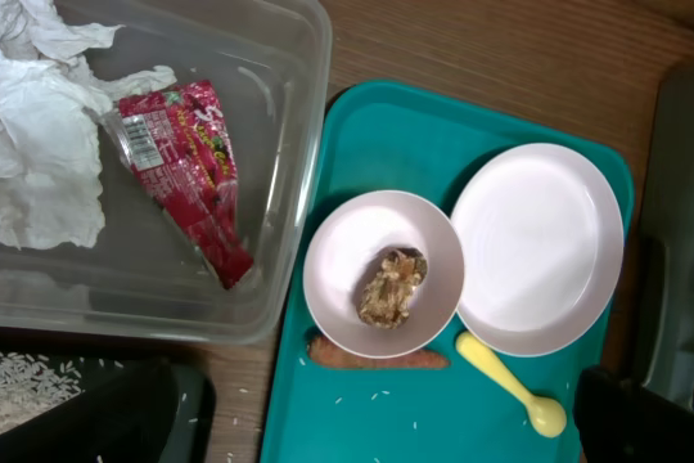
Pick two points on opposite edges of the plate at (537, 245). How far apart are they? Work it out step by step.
True span ≈ 18.7 cm
Edges: (531, 144), (547, 353)
Span in pixels = sqrt((547 - 531)^2 + (353 - 144)^2) = 210 px
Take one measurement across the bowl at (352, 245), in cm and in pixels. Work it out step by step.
True span ≈ 11.9 cm
Edges: (382, 190), (382, 358)
Span in pixels = 358 - 190 = 168 px
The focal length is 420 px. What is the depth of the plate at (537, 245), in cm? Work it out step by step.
Depth = focal length * true span / span in pixels = 420 * 18.7 / 210 = 37.4 cm
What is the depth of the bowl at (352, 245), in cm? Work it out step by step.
Depth = focal length * true span / span in pixels = 420 * 11.9 / 168 = 29.8 cm
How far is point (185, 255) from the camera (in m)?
0.292
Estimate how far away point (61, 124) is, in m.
0.242
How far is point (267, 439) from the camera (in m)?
0.317
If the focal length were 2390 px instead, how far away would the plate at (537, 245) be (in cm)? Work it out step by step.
Depth = focal length * true span / span in pixels = 2390 * 18.7 / 210 = 212.8 cm
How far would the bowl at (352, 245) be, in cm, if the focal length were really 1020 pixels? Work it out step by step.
Depth = focal length * true span / span in pixels = 1020 * 11.9 / 168 = 72.2 cm
